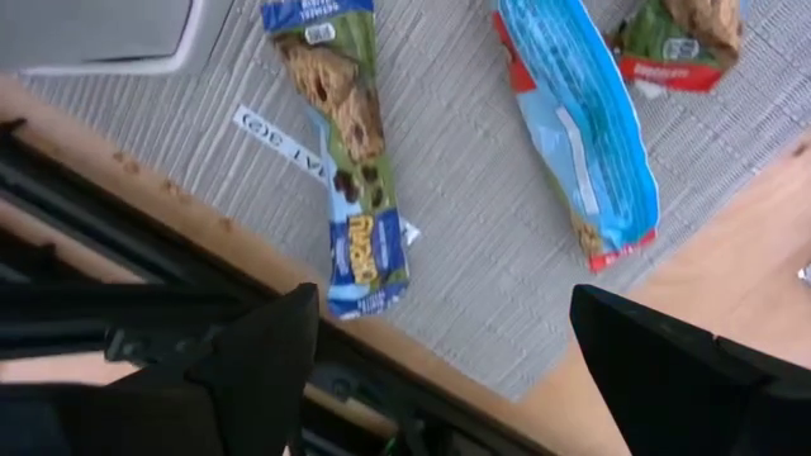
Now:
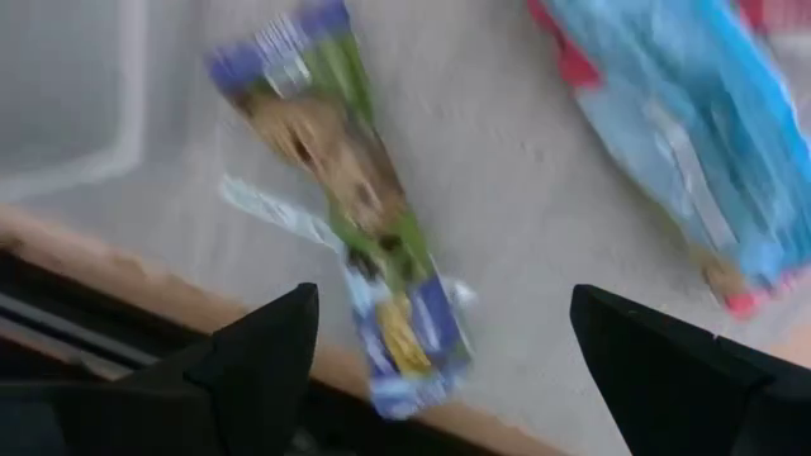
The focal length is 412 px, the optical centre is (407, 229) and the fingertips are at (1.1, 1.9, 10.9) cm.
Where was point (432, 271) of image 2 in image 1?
[394, 205]
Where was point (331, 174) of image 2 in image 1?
[339, 111]
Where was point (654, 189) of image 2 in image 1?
[555, 168]
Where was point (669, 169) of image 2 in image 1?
[566, 156]
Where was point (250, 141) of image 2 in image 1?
[272, 79]
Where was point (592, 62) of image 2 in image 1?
[530, 71]
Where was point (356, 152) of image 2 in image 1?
[360, 100]
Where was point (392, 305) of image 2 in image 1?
[360, 223]
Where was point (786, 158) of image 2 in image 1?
[631, 159]
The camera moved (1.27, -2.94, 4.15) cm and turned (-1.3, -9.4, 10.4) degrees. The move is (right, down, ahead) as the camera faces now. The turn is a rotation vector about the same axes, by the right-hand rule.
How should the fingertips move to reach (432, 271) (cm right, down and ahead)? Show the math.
Same point in image 1: (394, 205)
Lens distortion: small
With the camera's turn undone = (394, 205) rotated by (1.3, 9.4, -10.4) degrees = (457, 192)
Disparity in y = 192 - 271 = -79 px
Pixels from centre = 192 - 229 = -37 px
Depth = (focal length * move down - pixels from centre * move ahead) / disparity = (412 * (-2.94) - (-37) * 4.15) / (-79) = (-1211.28 - (-153.55)) / (-79) = -1057.73 / (-79) = 13.4 cm
Right of the camera = (x - centre x) * depth / focal length = (432 - 407) * 13.4 / 412 = 0.8 cm
Down from the camera = (y - centre y) * depth / focal length = (271 - 229) * 13.4 / 412 = 1.4 cm
Offset = (right, down, depth) - fingertips = (0.8, 1.4, 13.4) - (1.1, 1.9, 10.9) = (-0.3, -0.5, 2.5) cm
Between the fingers? no
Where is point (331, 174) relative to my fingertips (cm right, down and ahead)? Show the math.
Same point in image 1: (339, 111)
Lens distortion: small
With the camera's turn undone = (339, 111) rotated by (1.3, 9.4, -10.4) degrees = (386, 111)
Disparity in y = 111 - 174 = -63 px
Pixels from centre = 111 - 229 = -118 px
Depth = (focal length * move down - pixels from centre * move ahead) / disparity = (412 * (-2.94) - (-118) * 4.15) / (-63) = (-1211.28 - (-489.7)) / (-63) = -721.58 / (-63) = 11.5 cm
Right of the camera = (x - centre x) * depth / focal length = (331 - 407) * 11.5 / 412 = -2.1 cm
Down from the camera = (y - centre y) * depth / focal length = (174 - 229) * 11.5 / 412 = -1.5 cm
Offset = (right, down, depth) - fingertips = (-2.1, -1.5, 11.5) - (1.1, 1.9, 10.9) = (-3.2, -3.4, 0.6) cm
Between the fingers? no
